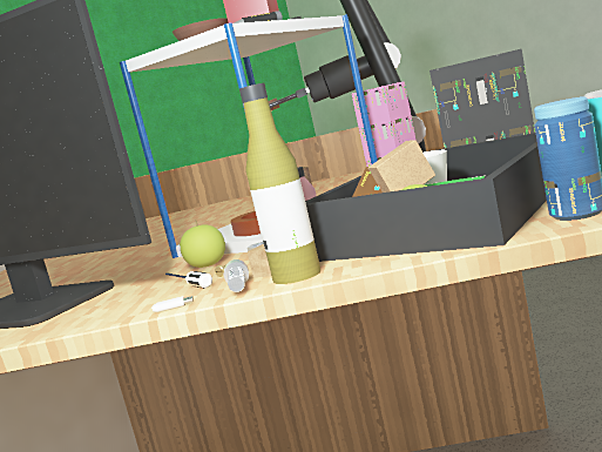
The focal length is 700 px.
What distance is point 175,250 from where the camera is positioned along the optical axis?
1.165 meters

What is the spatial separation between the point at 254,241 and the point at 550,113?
18.46 inches

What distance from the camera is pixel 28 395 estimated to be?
149.9 cm

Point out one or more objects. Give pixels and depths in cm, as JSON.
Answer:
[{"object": "monitor", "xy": [0, 156], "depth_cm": 96.0}, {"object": "bolt", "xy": [236, 275], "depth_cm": 80.9}, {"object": "box", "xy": [482, 99], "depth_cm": 125.8}, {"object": "bottle", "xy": [277, 194], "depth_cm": 79.5}]

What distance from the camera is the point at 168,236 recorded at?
3.805 ft

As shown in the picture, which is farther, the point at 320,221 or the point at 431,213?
the point at 320,221

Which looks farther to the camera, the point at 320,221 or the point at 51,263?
the point at 51,263

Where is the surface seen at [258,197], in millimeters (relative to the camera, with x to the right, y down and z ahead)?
(-49, -32, 804)

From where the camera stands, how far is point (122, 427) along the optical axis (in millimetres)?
1930

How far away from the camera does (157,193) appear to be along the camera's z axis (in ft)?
3.764

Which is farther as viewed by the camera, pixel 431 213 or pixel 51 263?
pixel 51 263

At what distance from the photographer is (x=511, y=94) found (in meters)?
1.245

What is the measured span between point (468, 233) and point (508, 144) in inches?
14.68

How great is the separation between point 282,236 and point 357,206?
104 millimetres

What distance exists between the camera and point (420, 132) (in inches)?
54.96

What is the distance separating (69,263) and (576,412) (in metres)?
1.434

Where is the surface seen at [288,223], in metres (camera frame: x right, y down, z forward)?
(-0.015, -0.003, 0.801)

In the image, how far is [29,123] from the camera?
0.920 meters
